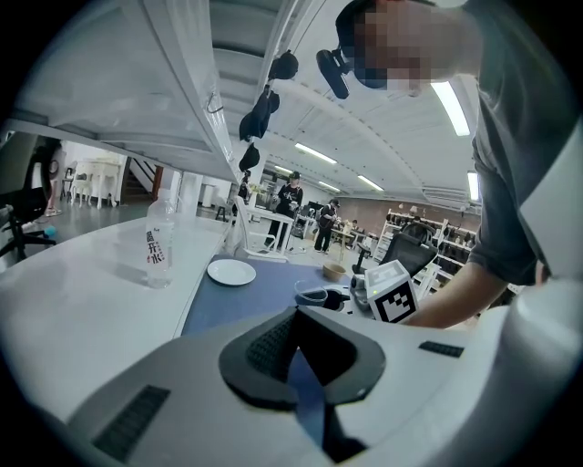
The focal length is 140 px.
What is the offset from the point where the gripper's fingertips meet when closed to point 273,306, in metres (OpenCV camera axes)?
(-0.058, 0.129, 0.225)

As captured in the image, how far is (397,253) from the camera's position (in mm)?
967

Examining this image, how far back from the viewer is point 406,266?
3.260 ft

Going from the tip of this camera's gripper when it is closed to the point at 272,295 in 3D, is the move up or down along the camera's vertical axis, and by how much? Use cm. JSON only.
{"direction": "down", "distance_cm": 11.8}

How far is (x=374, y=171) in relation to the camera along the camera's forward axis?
375.0cm

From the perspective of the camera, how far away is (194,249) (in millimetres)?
508

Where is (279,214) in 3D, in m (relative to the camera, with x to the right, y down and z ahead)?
(-0.220, -0.342, 2.177)

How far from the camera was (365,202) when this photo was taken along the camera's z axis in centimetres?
482.2

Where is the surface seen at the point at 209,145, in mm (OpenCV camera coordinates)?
(-166, -180, 219)

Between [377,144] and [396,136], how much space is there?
1.387ft

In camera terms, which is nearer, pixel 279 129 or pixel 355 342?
pixel 355 342

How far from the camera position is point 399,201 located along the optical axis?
3969mm

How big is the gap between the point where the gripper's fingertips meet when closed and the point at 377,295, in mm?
105

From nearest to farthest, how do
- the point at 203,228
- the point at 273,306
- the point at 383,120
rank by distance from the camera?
the point at 273,306
the point at 203,228
the point at 383,120

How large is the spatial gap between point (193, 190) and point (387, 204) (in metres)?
5.380

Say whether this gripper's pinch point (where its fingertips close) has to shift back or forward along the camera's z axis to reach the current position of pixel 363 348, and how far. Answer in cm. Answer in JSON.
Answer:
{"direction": "back", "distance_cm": 6.5}

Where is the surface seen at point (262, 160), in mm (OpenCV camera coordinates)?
(-1082, -2738, 4520)

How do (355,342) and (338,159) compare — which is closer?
(355,342)

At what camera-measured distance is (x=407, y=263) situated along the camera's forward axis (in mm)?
975

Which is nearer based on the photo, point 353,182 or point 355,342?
point 355,342

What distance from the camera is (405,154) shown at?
7.554 feet

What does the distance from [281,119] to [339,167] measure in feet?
8.610

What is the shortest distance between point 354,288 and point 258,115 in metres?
0.653

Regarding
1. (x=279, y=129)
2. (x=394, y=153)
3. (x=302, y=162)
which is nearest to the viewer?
(x=394, y=153)

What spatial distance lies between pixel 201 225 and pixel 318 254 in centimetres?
291.6

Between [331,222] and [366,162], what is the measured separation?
210.7 centimetres

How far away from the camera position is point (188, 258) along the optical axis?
0.421 metres
